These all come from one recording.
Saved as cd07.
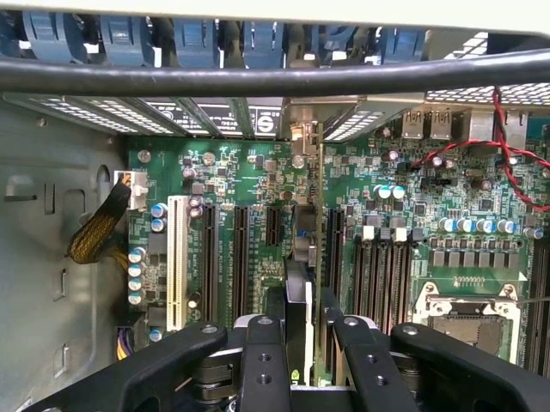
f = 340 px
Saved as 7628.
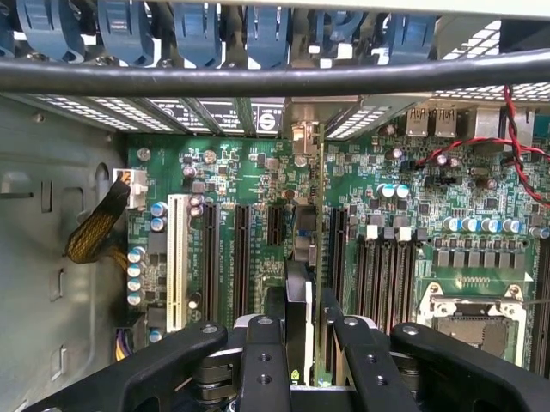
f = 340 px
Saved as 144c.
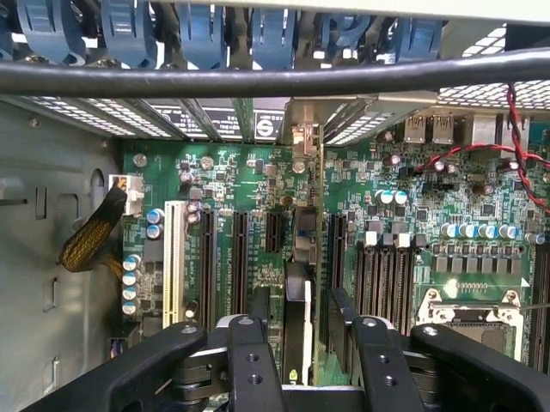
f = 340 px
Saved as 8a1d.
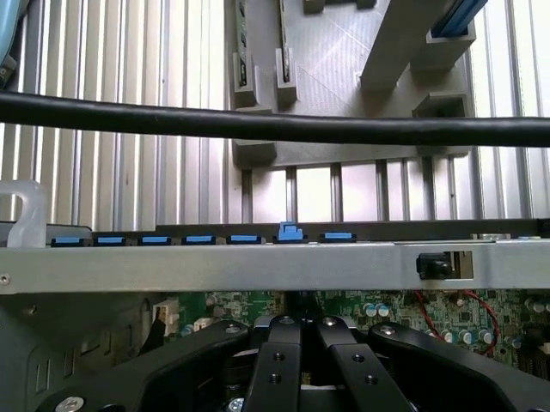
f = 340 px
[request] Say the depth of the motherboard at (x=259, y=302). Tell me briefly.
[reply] About 27.4 centimetres.
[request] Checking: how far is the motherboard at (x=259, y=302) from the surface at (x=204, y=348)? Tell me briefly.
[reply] Estimated: 18.2 centimetres.
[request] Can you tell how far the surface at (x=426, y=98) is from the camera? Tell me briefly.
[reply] Somewhere near 25.9 centimetres.
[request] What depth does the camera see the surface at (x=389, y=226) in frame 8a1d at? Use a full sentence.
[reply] The camera is 27.3 centimetres from the surface at (x=389, y=226) in frame 8a1d.
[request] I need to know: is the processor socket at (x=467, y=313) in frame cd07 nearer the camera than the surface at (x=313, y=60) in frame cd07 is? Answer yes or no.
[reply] No
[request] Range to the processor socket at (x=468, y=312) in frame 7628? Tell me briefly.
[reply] Somewhere near 22.6 centimetres.
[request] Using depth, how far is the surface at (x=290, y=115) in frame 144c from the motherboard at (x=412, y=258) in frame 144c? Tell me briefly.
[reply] Around 13.8 centimetres.
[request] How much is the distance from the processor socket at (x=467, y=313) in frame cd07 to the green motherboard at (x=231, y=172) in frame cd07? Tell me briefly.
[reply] Somewhere around 18.8 centimetres.
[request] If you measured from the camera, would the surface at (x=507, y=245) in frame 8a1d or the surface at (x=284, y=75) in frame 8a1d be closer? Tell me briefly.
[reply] The surface at (x=507, y=245) in frame 8a1d, it seems.
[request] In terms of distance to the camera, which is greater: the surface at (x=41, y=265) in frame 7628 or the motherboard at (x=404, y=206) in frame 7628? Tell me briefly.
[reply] The motherboard at (x=404, y=206) in frame 7628 is farther.
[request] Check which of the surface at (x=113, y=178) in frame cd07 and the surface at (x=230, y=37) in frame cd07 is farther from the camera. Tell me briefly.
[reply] the surface at (x=113, y=178) in frame cd07
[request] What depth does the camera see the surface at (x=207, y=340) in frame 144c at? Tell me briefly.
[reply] The surface at (x=207, y=340) in frame 144c sits about 10.3 centimetres away.
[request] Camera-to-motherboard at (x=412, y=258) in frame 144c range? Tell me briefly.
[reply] About 22.1 centimetres from the camera.
